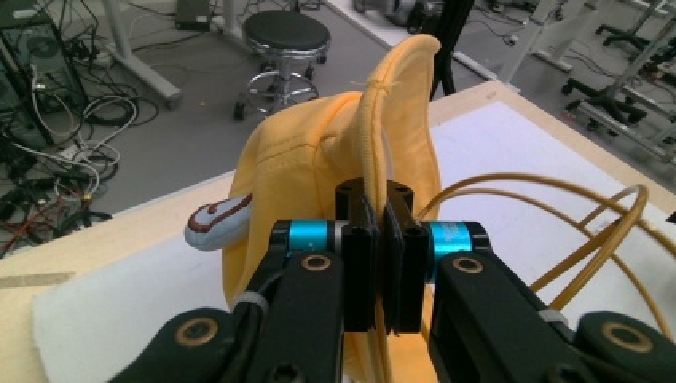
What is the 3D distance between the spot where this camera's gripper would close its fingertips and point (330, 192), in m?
0.030

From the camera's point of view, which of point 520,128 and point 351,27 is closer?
point 520,128

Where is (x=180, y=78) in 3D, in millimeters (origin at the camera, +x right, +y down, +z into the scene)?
(-746, -534, 1633)

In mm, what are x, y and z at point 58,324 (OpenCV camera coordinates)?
(-251, 119, 307)

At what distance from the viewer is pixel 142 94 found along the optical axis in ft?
4.934

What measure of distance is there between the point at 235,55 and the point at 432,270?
2.000m

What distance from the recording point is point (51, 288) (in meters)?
0.326

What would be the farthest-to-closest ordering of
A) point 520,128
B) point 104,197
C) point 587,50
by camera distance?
point 587,50, point 104,197, point 520,128

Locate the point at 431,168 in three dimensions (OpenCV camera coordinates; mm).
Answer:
(53, -13, 199)

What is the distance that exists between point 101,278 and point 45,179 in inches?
42.58

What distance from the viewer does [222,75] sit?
1705 millimetres

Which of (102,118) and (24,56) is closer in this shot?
(24,56)

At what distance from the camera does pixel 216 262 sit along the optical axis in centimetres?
37.2

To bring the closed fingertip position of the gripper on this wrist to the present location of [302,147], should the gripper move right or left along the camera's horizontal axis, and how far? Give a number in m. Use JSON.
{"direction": "left", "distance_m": 0.024}

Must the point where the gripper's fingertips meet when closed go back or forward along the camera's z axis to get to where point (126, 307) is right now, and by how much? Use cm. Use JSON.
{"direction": "forward", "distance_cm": 21.4}

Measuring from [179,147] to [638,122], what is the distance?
2572mm

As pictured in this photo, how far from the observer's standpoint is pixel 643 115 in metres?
2.055

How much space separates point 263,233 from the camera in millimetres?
151

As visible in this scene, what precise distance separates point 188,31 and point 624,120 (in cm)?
256.2

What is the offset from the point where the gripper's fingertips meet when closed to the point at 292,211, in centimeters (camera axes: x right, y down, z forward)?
(-2.9, 0.1, 3.1)

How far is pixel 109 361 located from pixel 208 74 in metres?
1.639

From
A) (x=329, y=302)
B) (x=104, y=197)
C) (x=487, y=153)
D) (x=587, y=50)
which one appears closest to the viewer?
(x=329, y=302)

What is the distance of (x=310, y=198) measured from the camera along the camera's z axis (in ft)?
0.461

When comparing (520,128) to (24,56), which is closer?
(520,128)

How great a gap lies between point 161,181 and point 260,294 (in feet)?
4.326

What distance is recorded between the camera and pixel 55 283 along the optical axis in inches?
13.71

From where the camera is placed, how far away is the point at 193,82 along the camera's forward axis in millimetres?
1633
